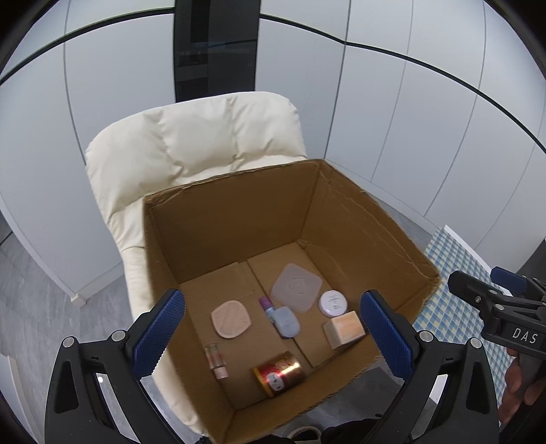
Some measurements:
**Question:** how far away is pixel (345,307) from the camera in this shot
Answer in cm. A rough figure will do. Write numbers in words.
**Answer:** thirty-seven centimetres

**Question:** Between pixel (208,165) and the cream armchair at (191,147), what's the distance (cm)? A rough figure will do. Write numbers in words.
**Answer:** six centimetres

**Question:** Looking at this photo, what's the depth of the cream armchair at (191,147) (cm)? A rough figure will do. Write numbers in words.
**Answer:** forty centimetres

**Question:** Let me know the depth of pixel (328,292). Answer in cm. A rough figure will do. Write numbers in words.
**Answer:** thirty-nine centimetres

